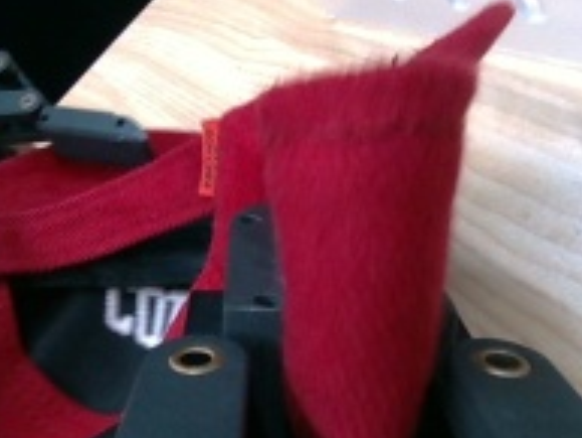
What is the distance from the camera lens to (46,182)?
181mm

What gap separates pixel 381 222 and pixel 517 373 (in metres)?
0.024

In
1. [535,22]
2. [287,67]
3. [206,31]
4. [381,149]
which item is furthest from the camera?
[206,31]

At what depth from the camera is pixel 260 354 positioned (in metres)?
0.080

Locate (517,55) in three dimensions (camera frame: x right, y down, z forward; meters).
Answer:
(0.100, -0.072, 0.296)

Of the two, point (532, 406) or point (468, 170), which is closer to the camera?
point (532, 406)

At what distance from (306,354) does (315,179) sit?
20mm

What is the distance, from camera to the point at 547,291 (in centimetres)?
23.0

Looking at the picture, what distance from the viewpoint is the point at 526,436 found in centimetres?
6.1

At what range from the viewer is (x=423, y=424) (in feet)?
0.254

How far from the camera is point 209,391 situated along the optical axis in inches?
2.65

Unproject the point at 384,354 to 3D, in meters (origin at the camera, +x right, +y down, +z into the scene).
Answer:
(0.010, 0.014, 0.069)

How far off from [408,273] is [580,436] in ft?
0.071

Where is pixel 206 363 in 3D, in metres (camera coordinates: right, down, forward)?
(-0.010, 0.017, 0.075)

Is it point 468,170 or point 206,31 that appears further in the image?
point 206,31

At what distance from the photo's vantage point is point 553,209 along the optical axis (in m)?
0.246

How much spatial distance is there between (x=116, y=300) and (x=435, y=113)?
0.126 metres

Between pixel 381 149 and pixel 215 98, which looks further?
pixel 215 98

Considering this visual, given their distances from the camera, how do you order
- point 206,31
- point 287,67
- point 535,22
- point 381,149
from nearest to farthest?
point 381,149 → point 535,22 → point 287,67 → point 206,31

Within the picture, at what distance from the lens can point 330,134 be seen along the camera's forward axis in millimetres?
65

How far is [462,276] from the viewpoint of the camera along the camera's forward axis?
0.825 feet

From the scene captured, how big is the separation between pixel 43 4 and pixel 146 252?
864 millimetres

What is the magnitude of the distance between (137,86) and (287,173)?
443mm
